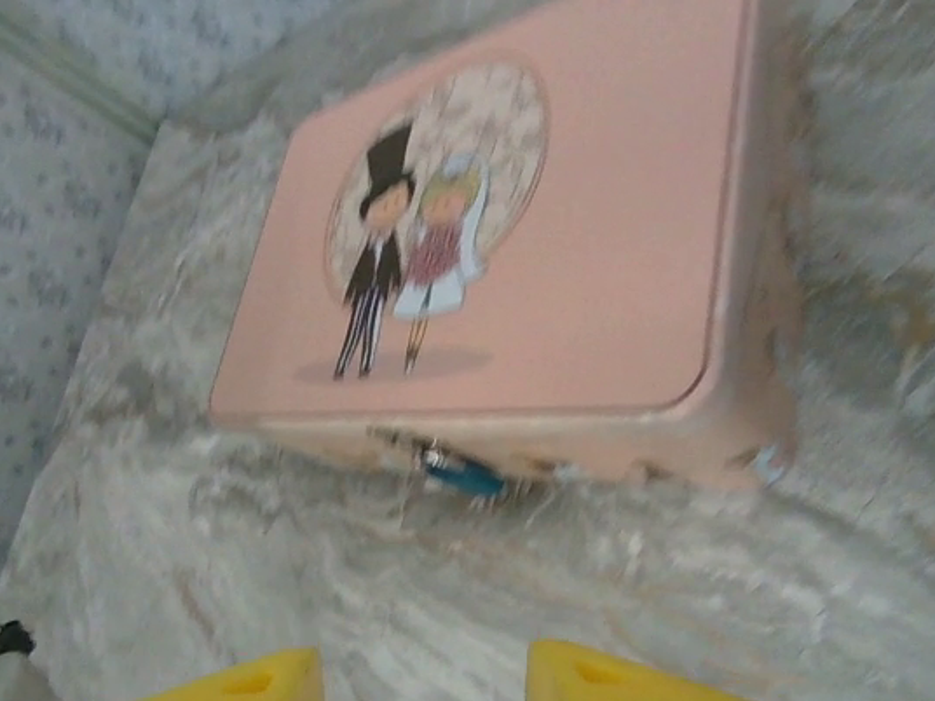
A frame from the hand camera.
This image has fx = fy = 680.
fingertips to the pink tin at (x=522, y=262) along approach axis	16.3 cm
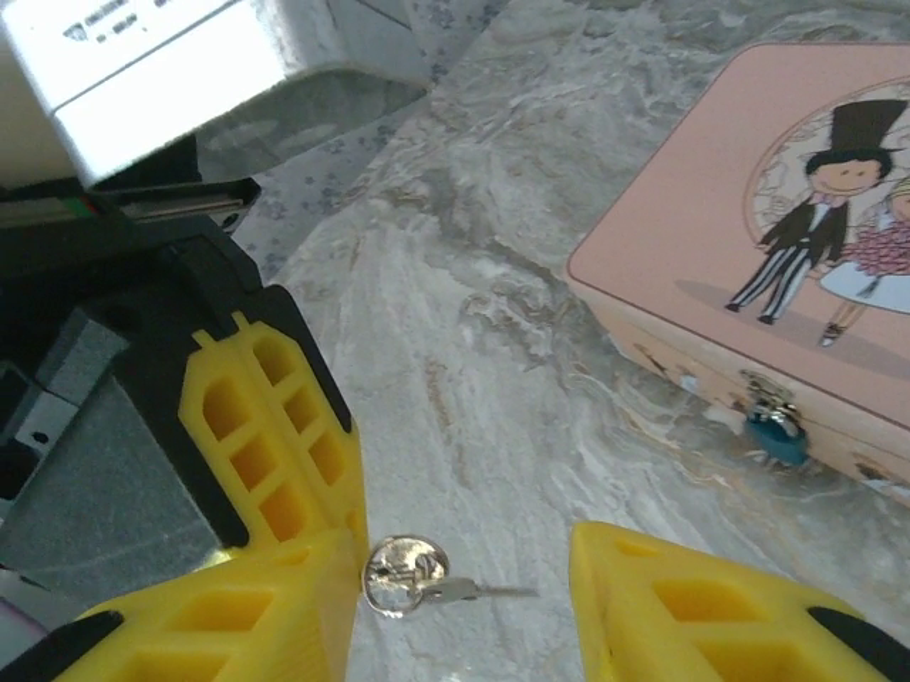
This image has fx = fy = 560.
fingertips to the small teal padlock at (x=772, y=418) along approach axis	12.9 cm
